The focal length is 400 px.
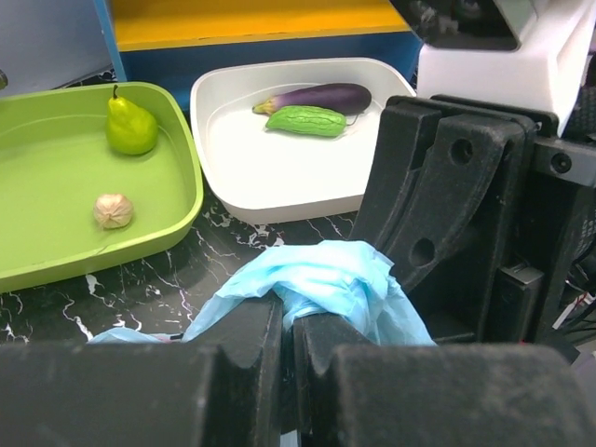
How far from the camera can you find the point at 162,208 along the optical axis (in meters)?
0.571

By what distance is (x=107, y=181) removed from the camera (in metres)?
0.586

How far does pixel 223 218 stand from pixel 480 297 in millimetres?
475

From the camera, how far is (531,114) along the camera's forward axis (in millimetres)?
125

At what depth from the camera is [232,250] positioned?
21.91 inches

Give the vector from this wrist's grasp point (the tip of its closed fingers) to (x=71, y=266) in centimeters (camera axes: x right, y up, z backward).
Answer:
(-25.5, -3.0, -30.4)

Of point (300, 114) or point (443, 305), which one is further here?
point (300, 114)

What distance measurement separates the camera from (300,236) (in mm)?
582

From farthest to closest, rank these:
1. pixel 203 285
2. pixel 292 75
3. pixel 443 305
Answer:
pixel 292 75 → pixel 203 285 → pixel 443 305

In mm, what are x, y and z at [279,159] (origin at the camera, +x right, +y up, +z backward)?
(-29, 102, -649)

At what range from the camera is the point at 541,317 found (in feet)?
0.460

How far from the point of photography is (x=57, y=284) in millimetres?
499

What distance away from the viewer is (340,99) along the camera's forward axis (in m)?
0.688

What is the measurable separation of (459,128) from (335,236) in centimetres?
47.1

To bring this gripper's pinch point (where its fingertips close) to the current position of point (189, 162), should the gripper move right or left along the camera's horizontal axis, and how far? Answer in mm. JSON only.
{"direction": "left", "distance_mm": 143}

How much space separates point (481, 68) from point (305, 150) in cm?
54.0

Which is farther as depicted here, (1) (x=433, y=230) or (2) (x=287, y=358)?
(1) (x=433, y=230)

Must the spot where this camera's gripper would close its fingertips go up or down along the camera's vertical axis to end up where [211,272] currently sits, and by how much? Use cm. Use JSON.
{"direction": "down", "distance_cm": 4.6}

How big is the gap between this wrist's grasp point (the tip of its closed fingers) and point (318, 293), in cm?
5.1

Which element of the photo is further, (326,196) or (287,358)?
(326,196)

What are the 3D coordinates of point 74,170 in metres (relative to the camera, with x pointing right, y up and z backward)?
(-0.330, 0.078, -0.588)

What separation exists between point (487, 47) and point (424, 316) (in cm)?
9.4

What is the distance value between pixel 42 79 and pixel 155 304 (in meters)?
0.465

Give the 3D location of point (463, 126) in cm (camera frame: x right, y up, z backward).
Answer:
(4.9, 2.9, -12.1)

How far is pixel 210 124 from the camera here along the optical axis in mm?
653

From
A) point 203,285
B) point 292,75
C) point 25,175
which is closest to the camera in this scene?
point 203,285

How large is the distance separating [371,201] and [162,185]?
0.499 m
